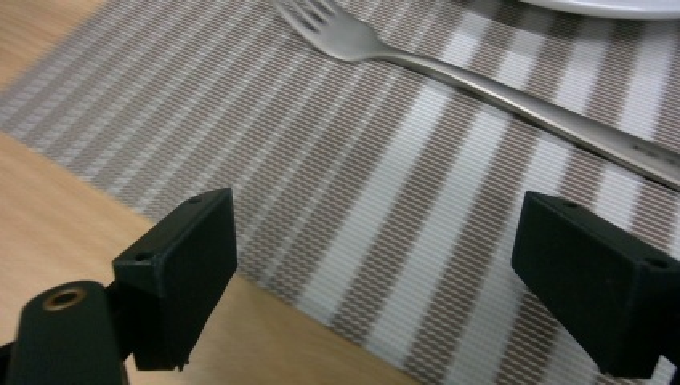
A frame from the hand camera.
Could you estimate how far the surface at (31, 276) is from the camera (centimetres)? Round it. Just the number.
Answer: 11
Could you estimate how far the fork at (448, 68) is from the camera (centimetres)? Round it. Just the number.
Answer: 13
Could you estimate how far the surface at (648, 105) is from the camera (centimetres)? Round it. Just the number.
Answer: 13
Could you estimate how far the surface at (190, 162) is from the camera (centimetres)? Round it. Just the number.
Answer: 12
Could you estimate how far the surface at (528, 267) is from the camera (centimetres)? Round it. Just the number.
Answer: 9
